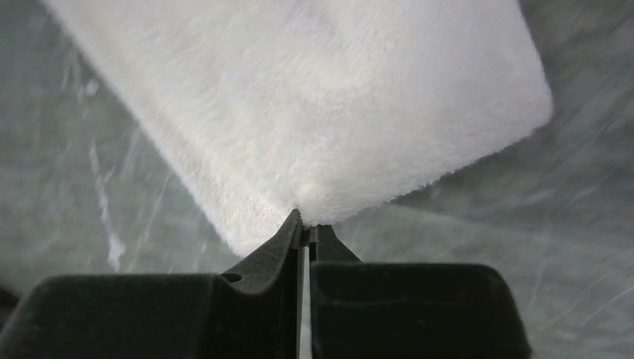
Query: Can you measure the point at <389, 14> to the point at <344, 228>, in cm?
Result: 10.5 cm
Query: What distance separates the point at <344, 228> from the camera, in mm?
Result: 177 mm
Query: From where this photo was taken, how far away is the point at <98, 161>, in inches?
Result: 8.5 in
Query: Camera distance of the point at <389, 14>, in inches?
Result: 4.9 in
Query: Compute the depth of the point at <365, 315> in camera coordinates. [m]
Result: 0.031 m
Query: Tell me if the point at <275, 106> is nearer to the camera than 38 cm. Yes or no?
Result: yes
